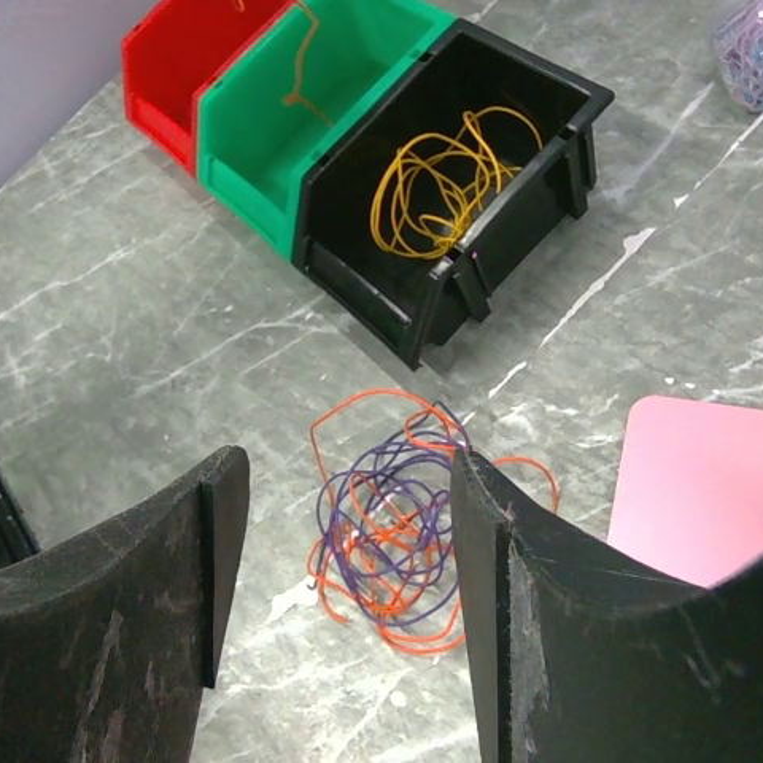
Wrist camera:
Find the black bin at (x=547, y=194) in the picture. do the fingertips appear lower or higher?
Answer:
lower
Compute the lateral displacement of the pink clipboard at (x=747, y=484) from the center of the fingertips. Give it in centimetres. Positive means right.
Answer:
19.3
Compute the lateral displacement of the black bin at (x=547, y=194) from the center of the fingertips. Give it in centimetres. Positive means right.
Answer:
10.4
